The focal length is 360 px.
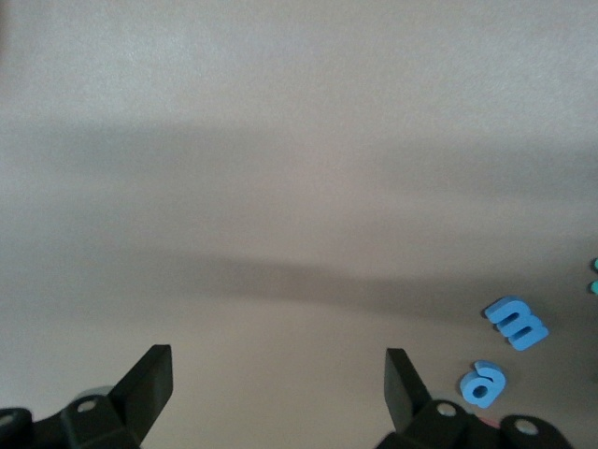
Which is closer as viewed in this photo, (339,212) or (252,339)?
(339,212)

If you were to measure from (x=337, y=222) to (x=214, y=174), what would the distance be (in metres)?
0.086

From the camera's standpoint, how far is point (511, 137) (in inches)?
8.24

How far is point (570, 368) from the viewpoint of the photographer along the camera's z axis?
0.251 meters

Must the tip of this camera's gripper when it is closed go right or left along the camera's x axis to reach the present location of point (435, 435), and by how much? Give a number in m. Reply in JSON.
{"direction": "right", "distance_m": 0.045}

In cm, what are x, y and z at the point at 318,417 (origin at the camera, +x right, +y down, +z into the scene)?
(1.3, 15.2, 28.9)

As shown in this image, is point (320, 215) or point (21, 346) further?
point (21, 346)

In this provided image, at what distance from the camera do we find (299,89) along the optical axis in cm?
21.4

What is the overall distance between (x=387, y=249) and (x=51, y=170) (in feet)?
0.774

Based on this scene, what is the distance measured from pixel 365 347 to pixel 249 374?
9.4cm

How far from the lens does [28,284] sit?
28.1cm

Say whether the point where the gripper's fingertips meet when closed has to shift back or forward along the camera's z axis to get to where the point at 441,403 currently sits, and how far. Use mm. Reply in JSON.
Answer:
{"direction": "back", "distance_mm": 57}

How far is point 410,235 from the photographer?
0.234m

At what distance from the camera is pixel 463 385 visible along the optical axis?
0.847 feet

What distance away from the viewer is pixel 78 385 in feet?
1.013

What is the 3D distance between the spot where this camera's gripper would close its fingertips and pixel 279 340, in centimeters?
10.8

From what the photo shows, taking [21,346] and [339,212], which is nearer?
[339,212]

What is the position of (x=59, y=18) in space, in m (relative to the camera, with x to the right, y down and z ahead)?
(-0.146, -0.127, 0.217)

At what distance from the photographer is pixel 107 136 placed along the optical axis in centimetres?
23.6

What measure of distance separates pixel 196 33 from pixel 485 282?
0.238 meters

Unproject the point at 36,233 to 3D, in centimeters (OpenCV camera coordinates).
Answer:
(-19.6, 0.4, 26.6)

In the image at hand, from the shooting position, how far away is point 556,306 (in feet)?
0.781

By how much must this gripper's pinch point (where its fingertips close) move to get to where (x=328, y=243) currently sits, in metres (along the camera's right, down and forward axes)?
(0.028, -0.052, 0.078)

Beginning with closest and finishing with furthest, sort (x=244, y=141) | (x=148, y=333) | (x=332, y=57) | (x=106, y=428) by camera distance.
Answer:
(x=106, y=428)
(x=332, y=57)
(x=244, y=141)
(x=148, y=333)

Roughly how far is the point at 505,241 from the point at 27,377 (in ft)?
1.300

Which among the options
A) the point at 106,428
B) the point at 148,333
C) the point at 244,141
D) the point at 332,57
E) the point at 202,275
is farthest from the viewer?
the point at 148,333

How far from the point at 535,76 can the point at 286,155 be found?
0.147m
